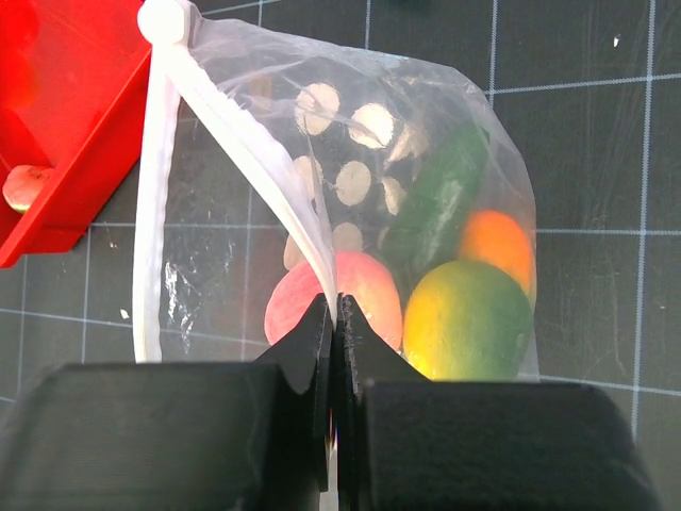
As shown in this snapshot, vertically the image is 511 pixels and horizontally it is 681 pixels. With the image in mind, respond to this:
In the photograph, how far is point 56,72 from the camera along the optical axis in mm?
483

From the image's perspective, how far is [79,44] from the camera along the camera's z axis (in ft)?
1.550

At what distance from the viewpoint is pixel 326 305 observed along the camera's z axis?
0.129m

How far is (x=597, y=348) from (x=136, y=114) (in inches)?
17.11

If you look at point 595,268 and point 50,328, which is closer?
point 595,268

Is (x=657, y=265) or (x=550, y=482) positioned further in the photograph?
(x=657, y=265)

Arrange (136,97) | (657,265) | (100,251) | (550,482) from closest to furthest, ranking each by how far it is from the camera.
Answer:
(550,482) < (657,265) < (136,97) < (100,251)

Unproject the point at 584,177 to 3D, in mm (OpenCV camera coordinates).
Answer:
(176, -56, 300)

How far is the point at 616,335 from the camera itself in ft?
0.954

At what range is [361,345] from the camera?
0.316 feet

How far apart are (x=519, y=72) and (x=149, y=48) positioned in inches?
11.63

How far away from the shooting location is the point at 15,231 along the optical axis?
39.2 cm

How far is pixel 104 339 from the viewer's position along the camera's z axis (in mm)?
452

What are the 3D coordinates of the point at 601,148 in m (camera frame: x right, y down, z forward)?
(0.187, -0.077, 0.297)

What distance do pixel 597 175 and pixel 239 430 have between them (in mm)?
336

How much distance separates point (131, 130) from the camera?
0.398 m

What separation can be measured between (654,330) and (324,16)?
0.365 metres

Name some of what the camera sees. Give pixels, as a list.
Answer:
- zip-top bag [426, 106]
